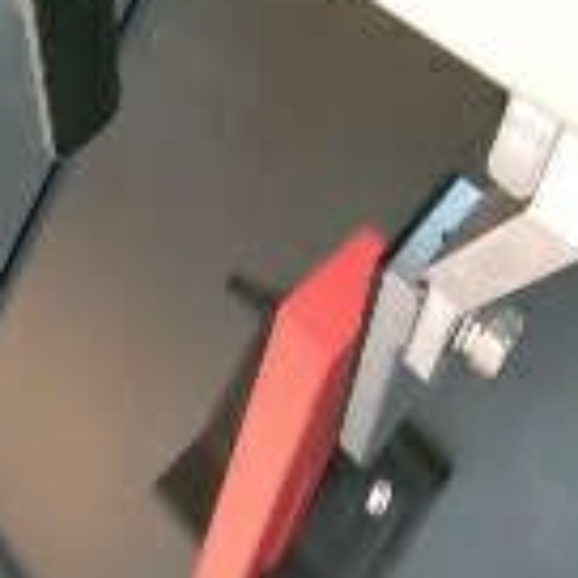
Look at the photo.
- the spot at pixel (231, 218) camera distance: 40.3cm
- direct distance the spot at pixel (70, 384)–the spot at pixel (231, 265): 12.7cm
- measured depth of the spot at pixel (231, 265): 40.0cm
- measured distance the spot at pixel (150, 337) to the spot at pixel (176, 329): 1.8cm
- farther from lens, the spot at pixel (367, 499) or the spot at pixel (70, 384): the spot at pixel (70, 384)
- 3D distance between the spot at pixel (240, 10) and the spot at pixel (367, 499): 22.8cm
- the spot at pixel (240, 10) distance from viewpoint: 41.3cm
